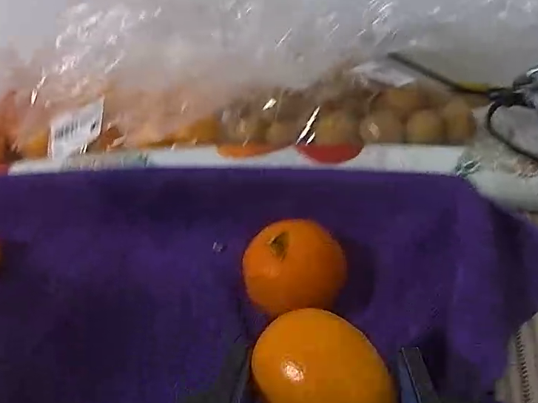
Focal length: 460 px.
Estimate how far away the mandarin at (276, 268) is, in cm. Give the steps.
Physical size ≈ 4.2 cm
Edge pixels: (240, 275), (345, 257)
Size in the image = sqrt((345 - 240)^2 + (275 - 257)^2) = 107 px
Distance from the camera = focal length * physical size / size in the image = 460 * 4.2 / 107 = 18.1 cm
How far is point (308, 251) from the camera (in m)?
0.17
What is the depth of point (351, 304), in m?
0.19
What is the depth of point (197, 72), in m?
0.28
